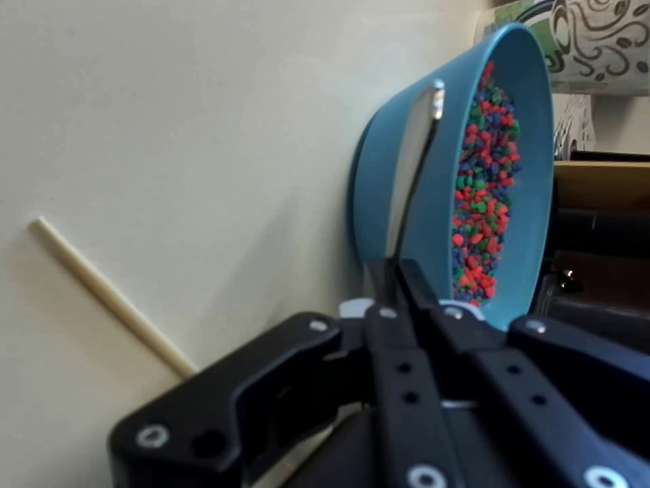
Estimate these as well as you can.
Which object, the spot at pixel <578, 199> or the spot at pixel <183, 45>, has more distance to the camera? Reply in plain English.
For the spot at pixel <578, 199> versus the spot at pixel <183, 45>, the deeper object is the spot at pixel <578, 199>.
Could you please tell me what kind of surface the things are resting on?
They are resting on a plain, pale, smooth surface that looks like a tabletop.
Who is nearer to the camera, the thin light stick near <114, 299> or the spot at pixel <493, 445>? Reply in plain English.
Of the thin light stick near <114, 299> and the spot at pixel <493, 445>, nearest the camera position is the spot at pixel <493, 445>.
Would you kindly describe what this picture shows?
A black robotic gripper holds a shiny metal utensil near a blue bowl of small red, green and blue pieces, with a thin pale stick lying on a light surface.
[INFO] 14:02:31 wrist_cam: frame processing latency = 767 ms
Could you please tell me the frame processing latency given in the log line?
The frame processing latency is 767 ms.
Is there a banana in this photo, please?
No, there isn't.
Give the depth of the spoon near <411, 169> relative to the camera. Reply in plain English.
From where the picture was taken, the spoon near <411, 169> is about 14.3 centimetres away.
